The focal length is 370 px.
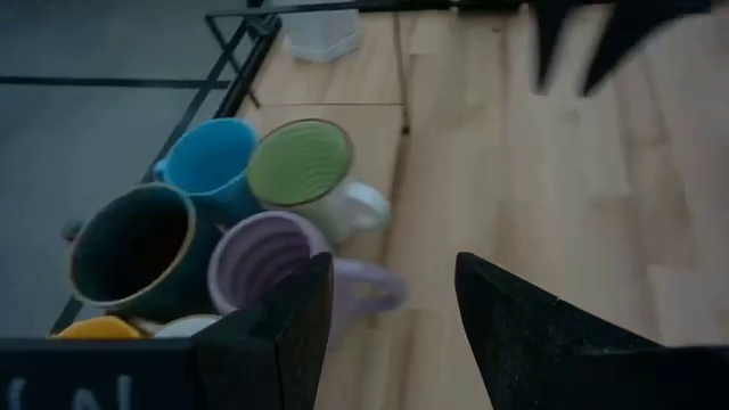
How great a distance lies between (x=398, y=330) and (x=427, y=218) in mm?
130

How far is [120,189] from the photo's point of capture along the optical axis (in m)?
1.79

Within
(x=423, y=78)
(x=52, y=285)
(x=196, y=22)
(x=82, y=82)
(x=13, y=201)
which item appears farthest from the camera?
(x=196, y=22)

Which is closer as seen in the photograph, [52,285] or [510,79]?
[510,79]

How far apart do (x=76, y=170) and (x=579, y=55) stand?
229.4 centimetres

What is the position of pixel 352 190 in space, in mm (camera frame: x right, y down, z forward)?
(-12, -14, 295)

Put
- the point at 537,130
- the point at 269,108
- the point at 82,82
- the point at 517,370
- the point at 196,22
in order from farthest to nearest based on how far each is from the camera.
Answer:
the point at 196,22, the point at 82,82, the point at 269,108, the point at 537,130, the point at 517,370

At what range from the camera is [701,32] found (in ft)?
1.66

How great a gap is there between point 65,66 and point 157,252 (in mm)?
3017

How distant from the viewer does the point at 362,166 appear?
41.6cm

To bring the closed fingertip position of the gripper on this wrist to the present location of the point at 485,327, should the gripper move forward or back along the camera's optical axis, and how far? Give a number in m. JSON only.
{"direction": "back", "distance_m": 0.024}

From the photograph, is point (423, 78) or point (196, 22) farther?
point (196, 22)

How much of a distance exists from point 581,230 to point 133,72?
2.73 metres

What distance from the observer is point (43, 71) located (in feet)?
8.14

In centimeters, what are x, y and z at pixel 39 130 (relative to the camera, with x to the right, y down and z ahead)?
(-192.2, -45.8, 213.9)

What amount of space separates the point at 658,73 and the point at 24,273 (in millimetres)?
2252

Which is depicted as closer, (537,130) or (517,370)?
(517,370)

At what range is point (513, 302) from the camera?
74 millimetres

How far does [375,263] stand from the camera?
35.4cm

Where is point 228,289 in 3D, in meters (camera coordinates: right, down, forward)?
(-0.096, 0.056, 0.255)

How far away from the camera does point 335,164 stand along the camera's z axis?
1.012 feet

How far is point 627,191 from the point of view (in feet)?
1.31

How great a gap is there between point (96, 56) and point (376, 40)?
2753mm

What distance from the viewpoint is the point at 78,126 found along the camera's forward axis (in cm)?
210.5

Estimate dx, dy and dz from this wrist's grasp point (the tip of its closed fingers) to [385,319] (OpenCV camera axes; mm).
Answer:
(8, 92, 258)

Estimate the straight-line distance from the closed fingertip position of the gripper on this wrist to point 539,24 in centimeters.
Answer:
21.0

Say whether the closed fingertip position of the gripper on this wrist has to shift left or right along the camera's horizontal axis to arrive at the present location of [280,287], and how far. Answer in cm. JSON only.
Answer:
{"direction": "left", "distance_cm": 2.9}
